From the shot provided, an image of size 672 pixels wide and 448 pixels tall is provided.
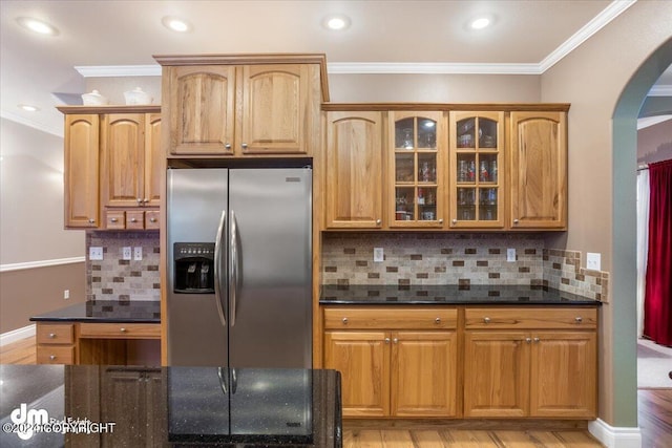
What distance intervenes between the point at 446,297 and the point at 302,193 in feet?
4.04

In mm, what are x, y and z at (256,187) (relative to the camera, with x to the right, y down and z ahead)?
(-507, -235, 2061)

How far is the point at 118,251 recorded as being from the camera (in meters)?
2.73

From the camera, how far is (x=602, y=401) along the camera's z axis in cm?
211

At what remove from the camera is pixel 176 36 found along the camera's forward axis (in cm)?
235

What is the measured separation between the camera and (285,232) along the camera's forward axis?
206 centimetres

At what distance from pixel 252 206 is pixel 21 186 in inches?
159

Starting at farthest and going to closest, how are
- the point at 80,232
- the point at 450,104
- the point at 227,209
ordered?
the point at 80,232 → the point at 450,104 → the point at 227,209

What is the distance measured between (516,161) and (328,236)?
61.7 inches

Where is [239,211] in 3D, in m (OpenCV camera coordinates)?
(-0.61, -0.08, 2.06)

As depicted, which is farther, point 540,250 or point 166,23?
point 540,250

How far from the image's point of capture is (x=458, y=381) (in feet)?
7.01

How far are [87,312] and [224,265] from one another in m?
1.13

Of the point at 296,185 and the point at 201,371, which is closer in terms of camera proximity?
the point at 201,371

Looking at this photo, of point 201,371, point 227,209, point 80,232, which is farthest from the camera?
point 80,232

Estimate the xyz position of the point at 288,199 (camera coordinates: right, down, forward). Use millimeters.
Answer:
(-306, -155, 2064)

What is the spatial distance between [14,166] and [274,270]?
13.9ft

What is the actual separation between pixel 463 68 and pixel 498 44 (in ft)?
1.09

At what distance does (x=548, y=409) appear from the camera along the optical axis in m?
2.13

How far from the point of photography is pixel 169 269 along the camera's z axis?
210cm

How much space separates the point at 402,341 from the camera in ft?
7.02

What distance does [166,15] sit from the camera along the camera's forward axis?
2.12 m

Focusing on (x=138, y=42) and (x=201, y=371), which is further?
(x=138, y=42)
